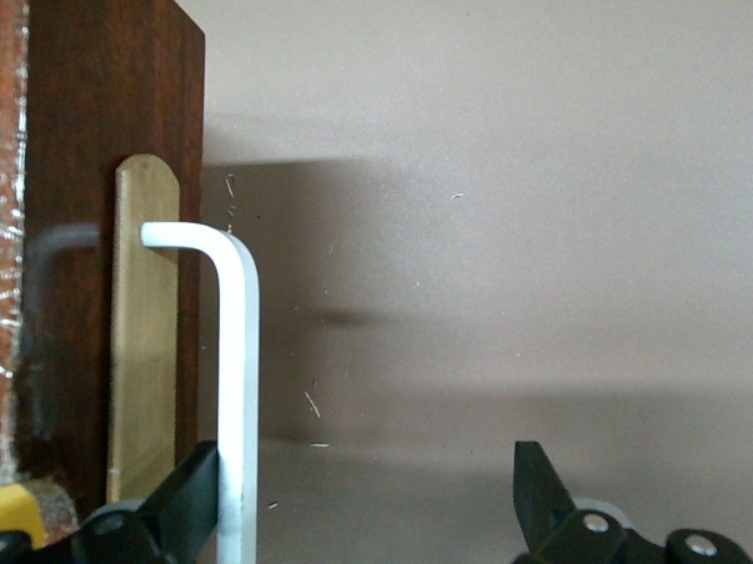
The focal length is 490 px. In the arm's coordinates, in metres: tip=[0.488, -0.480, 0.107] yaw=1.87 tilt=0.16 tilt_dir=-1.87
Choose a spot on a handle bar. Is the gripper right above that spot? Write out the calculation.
Handle bar: at (239, 364)
Spot straight below the gripper: (411, 378)
Gap right in the image ≈ -0.034 m
Gap up in the image ≈ 0.035 m
Image right, in the arm's axes = (cos(yaw), sin(yaw)) = (cos(1.87), sin(1.87)) = (-0.295, 0.956)
Image up, in the arm's axes = (-sin(yaw), cos(yaw)) = (-0.956, -0.295)
Move = gap right × image right + gap up × image up = -0.034 × (-0.295, 0.956) + 0.035 × (-0.956, -0.295) = (-0.023, -0.043) m
Goal = tip + move = (0.488, -0.480) + (-0.023, -0.043) = (0.465, -0.523) m
Length of the move = √((-0.023)² + (-0.043)²) = 0.049 m
Lined up (within 0.02 m)? 0.049 ≥ 0.02, so no
